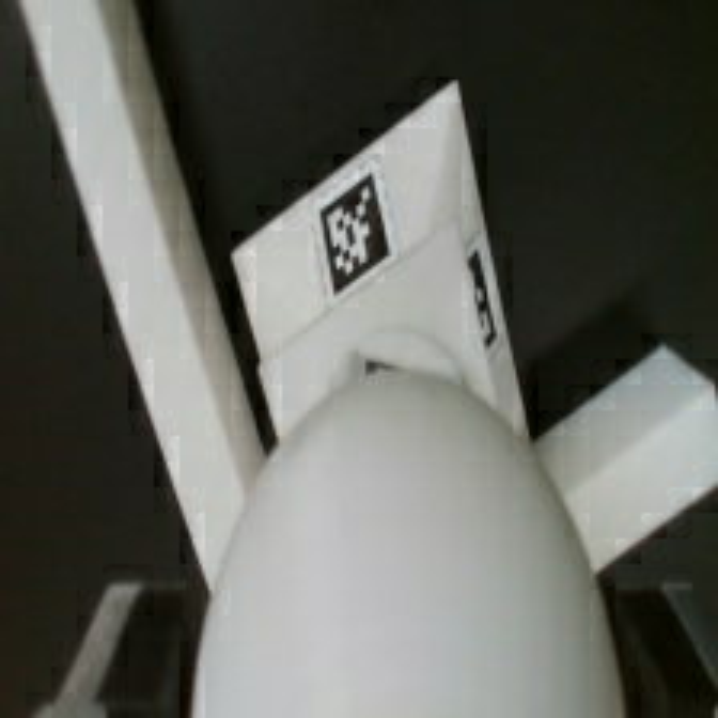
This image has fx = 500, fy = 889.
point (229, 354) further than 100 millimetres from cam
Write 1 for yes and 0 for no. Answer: 1
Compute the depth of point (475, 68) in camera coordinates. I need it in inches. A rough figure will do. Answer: 7 inches
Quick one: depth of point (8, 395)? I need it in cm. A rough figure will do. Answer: 20 centimetres
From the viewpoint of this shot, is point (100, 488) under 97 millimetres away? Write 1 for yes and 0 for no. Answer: 0
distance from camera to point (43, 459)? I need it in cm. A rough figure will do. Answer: 20 centimetres
